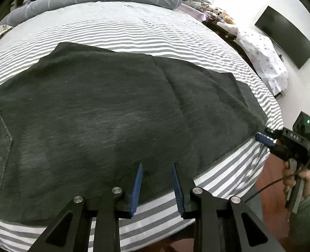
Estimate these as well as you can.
Taking depth into account, the grey-and-white striped bedsheet @ x=135, y=32 and the surface at x=148, y=127 are 28 cm apart.
As for the grey-and-white striped bedsheet @ x=135, y=32 and the dark charcoal denim pants @ x=105, y=107, the farther away is the grey-and-white striped bedsheet.
A straight line from the dark charcoal denim pants @ x=105, y=107 to the surface at x=122, y=48 would be 15 cm long.
